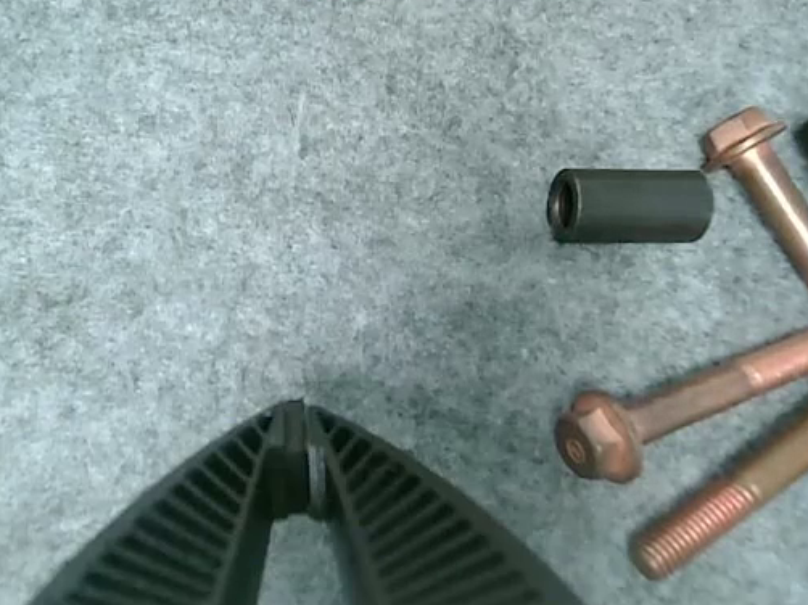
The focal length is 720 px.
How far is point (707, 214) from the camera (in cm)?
17.2
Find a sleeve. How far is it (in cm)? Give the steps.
Position in the image: (630, 206)
Opposite edges: (548, 206), (713, 206)
Size in the image = 713 - 548 = 165 px
True size ~ 3.8 cm
Distance from the camera = focal length * true size / size in the image = 720 * 3.8 / 165 = 16.6 cm
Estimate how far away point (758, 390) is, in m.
0.17
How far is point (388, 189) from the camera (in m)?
0.18
